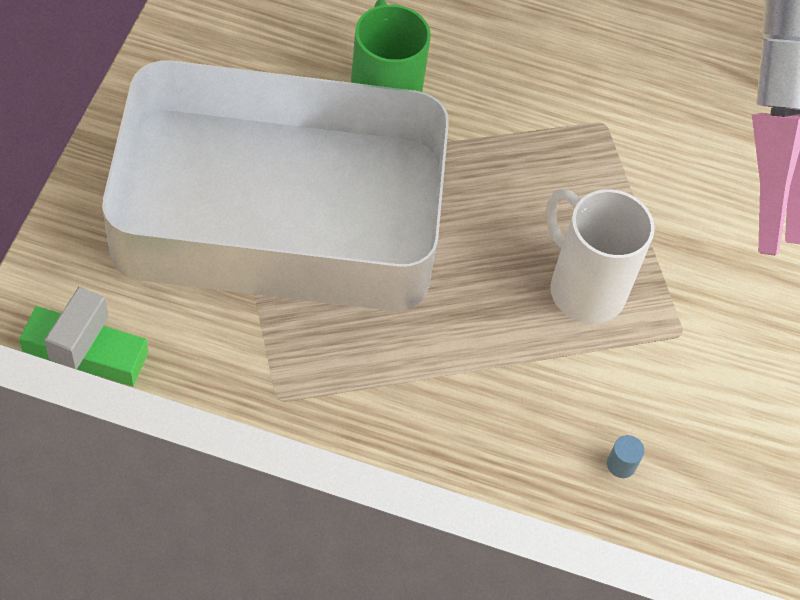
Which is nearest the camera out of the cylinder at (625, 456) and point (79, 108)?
The cylinder at (625, 456) sits closer.
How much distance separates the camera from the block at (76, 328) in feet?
Roughly 4.1 feet from the viewpoint.
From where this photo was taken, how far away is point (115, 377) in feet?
Close to 4.2 feet.
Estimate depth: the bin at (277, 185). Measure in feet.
I'd say 4.7 feet.
